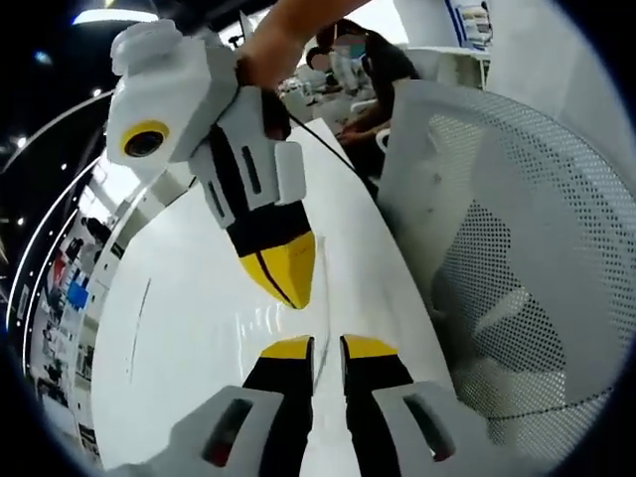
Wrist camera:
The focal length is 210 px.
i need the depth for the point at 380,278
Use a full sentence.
The point at 380,278 lies at roughly 21.6 centimetres from the camera.
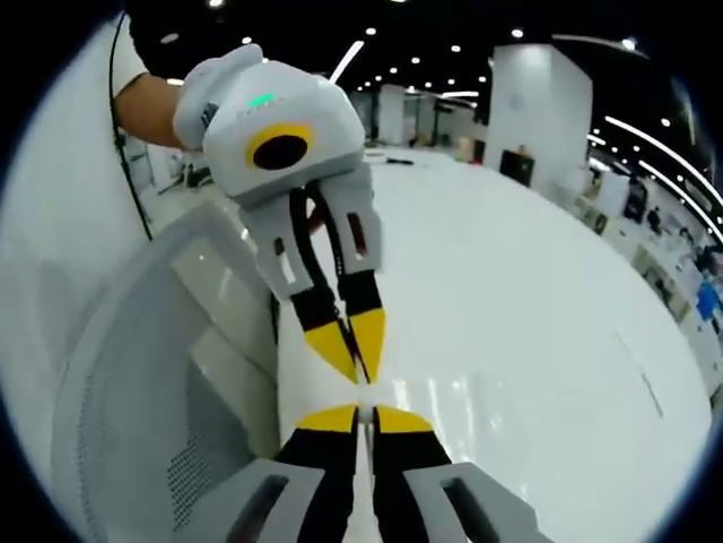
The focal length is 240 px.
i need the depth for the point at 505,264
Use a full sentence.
The point at 505,264 lies at roughly 40.5 centimetres from the camera.
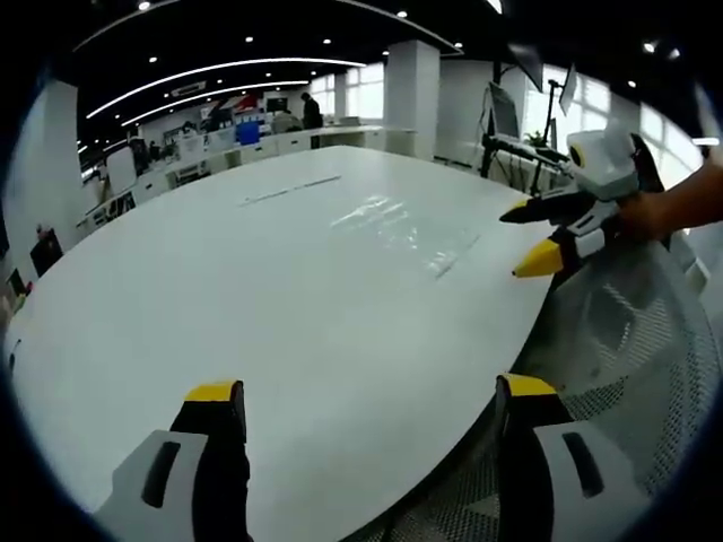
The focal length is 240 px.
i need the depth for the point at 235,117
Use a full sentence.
The point at 235,117 lies at roughly 418.5 centimetres from the camera.
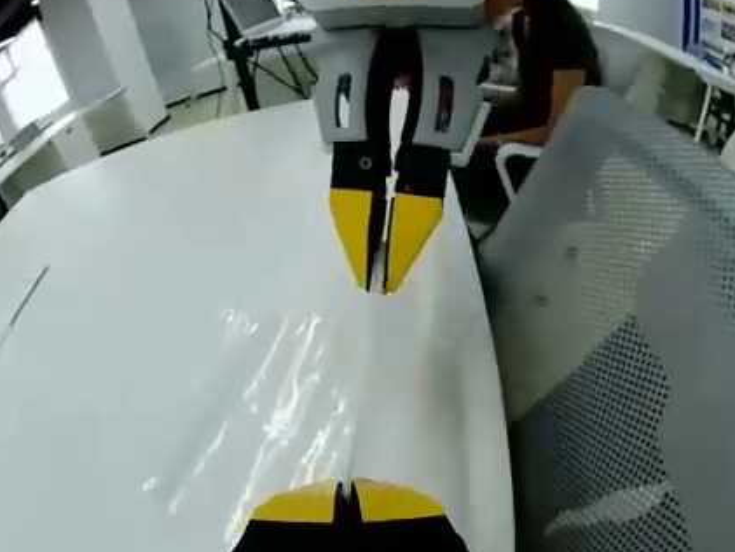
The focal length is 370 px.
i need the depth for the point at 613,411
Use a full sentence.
The point at 613,411 lies at roughly 14.8 centimetres from the camera.
